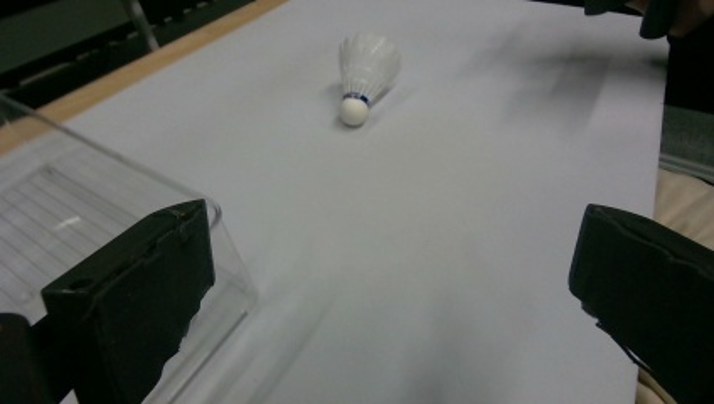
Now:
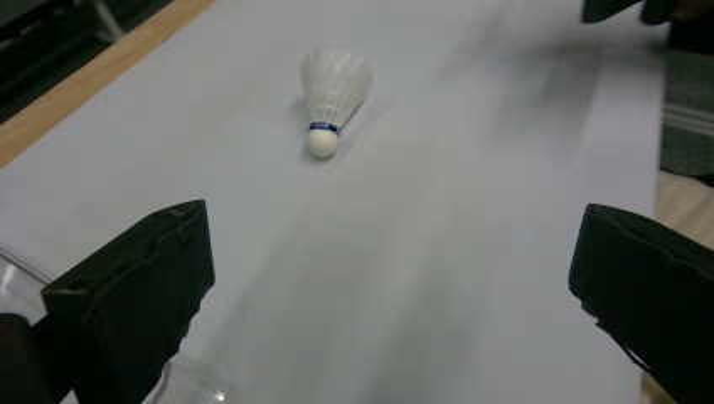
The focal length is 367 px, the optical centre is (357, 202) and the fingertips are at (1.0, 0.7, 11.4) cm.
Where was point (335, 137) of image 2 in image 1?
[366, 108]
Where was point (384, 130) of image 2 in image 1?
[409, 110]
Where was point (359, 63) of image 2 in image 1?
[391, 48]
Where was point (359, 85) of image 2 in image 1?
[390, 67]
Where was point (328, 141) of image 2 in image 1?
[359, 110]
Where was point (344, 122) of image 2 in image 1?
[374, 98]
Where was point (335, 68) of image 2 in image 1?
[371, 49]
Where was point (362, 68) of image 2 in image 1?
[394, 52]
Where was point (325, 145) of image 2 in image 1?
[357, 114]
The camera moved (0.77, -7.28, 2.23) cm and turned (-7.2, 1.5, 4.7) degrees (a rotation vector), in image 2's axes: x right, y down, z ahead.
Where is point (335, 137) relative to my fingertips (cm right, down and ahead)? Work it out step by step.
In image 1: (366, 108)
Lens distortion: small
Without the rotation = (366, 108) rotated by (7.2, -1.5, -4.7) degrees = (347, 57)
Disparity in y = 57 - 137 = -80 px
Pixels from centre = 57 - 202 = -145 px
Depth = (focal length * move down - pixels from centre * move ahead) / disparity = (367 * (-7.28) - (-145) * 2.23) / (-80) = (-2671.76 - (-323.35)) / (-80) = -2348.41 / (-80) = 29.4 cm
Right of the camera = (x - centre x) * depth / focal length = (335 - 357) * 29.4 / 367 = -1.8 cm
Down from the camera = (y - centre y) * depth / focal length = (137 - 202) * 29.4 / 367 = -5.2 cm
Offset = (right, down, depth) - fingertips = (-1.8, -5.2, 29.4) - (1.0, 0.7, 11.4) = (-2.8, -5.9, 18.0) cm
Would the fingertips close on that exact spot? no
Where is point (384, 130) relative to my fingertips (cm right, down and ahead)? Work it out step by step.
In image 1: (409, 110)
Lens distortion: small
Without the rotation = (409, 110) rotated by (7.2, -1.5, -4.7) degrees = (391, 56)
Disparity in y = 56 - 130 = -74 px
Pixels from centre = 56 - 202 = -146 px
Depth = (focal length * move down - pixels from centre * move ahead) / disparity = (367 * (-7.28) - (-146) * 2.23) / (-74) = (-2671.76 - (-325.58)) / (-74) = -2346.18 / (-74) = 31.7 cm
Right of the camera = (x - centre x) * depth / focal length = (384 - 357) * 31.7 / 367 = 2.3 cm
Down from the camera = (y - centre y) * depth / focal length = (130 - 202) * 31.7 / 367 = -6.2 cm
Offset = (right, down, depth) - fingertips = (2.3, -6.2, 31.7) - (1.0, 0.7, 11.4) = (1.3, -6.9, 20.3) cm
Would the fingertips close on that exact spot? no
